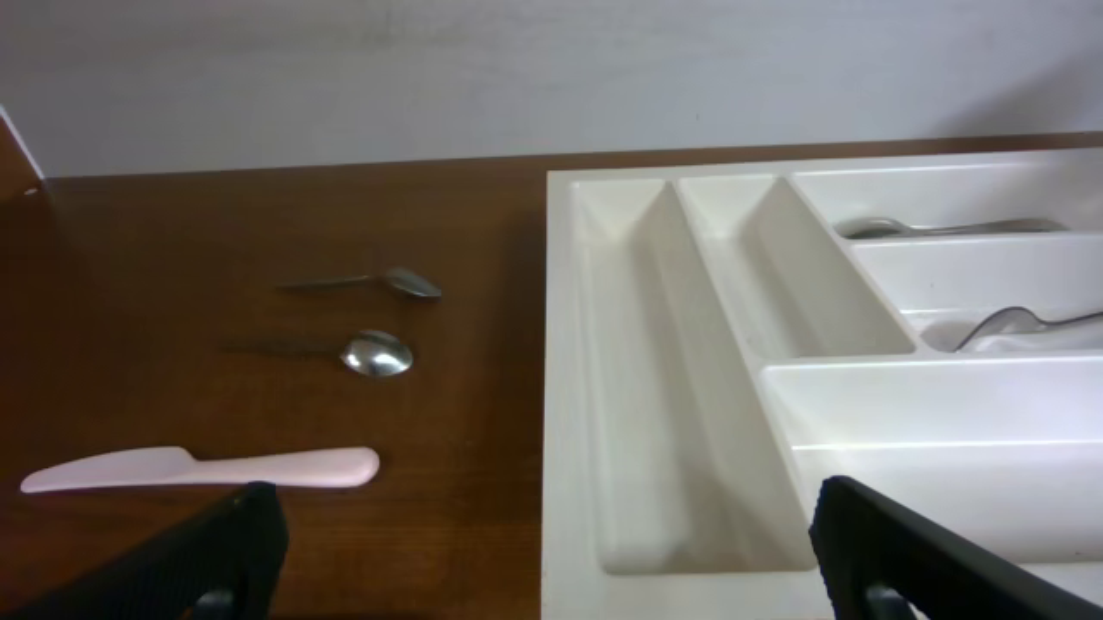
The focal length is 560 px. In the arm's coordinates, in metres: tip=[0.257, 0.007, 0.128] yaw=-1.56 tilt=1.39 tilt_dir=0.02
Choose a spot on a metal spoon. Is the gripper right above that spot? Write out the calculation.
Metal spoon: at (376, 355)
Where the gripper would land: below the image
Offset right in the image ≈ -0.109 m
Offset up in the image ≈ 0.189 m
Image right, in the arm's axes = (cos(yaw), sin(yaw)) = (cos(-1.56), sin(-1.56)) = (0.011, -1.000)
Image up, in the arm's axes = (-sin(yaw), cos(yaw)) = (1.000, 0.011)
Move = offset right · image right + offset up · image up = -0.109 · (0.011, -1.000) + 0.189 · (1.000, 0.011) = (0.188, 0.111) m
Goal = tip + move = (0.257, 0.007) + (0.188, 0.111) = (0.445, 0.118) m
Distance to move = √(0.188² + 0.111²) = 0.218 m
Lined up (within 0.02 m)? 0.218 ≥ 0.02, so no
